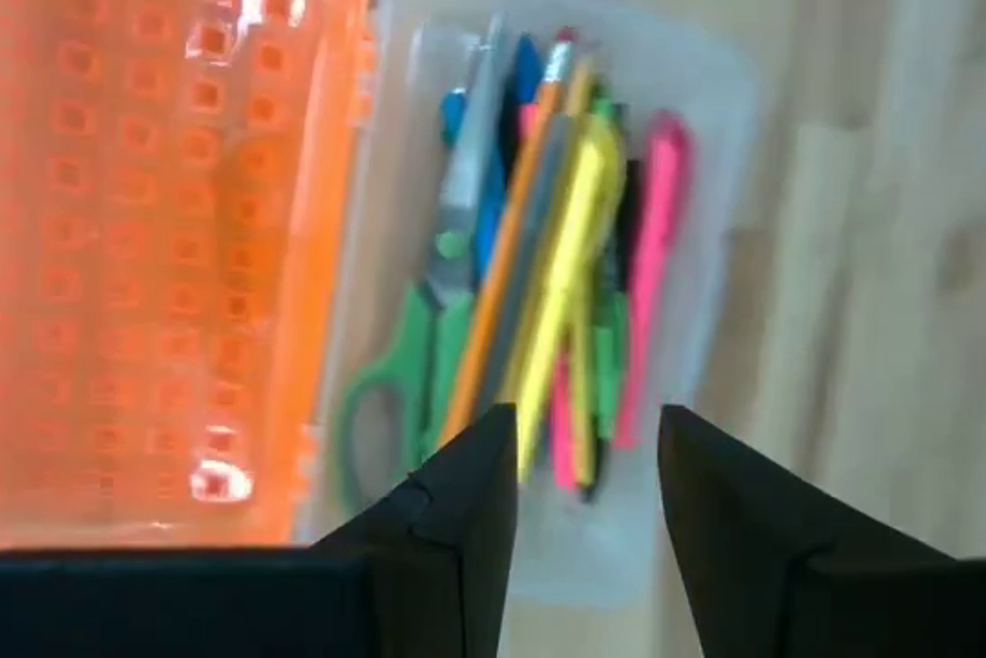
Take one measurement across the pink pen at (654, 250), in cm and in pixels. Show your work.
Real size: about 13.4 cm
Endpoints: (627, 446), (674, 113)
Size in the image = sqrt((674 - 627)^2 + (446 - 113)^2) = 336 px
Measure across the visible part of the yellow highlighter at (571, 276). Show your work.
Real size: about 13.4 cm
Endpoints: (520, 481), (610, 121)
Size in the image = sqrt((610 - 520)^2 + (481 - 121)^2) = 371 px
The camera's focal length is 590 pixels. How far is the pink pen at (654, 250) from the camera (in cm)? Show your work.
Depth = focal length * real size / size in the image = 590 * 13.4 / 336 = 23.5 cm
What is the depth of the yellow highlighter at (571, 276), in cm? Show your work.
Depth = focal length * real size / size in the image = 590 * 13.4 / 371 = 21.3 cm
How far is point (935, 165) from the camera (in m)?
0.278
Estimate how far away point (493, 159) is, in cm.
20.8
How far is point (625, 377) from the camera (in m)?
0.239
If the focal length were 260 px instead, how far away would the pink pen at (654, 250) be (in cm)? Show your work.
Depth = focal length * real size / size in the image = 260 * 13.4 / 336 = 10.4 cm
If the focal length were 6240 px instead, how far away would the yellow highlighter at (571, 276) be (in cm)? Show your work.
Depth = focal length * real size / size in the image = 6240 * 13.4 / 371 = 225.4 cm
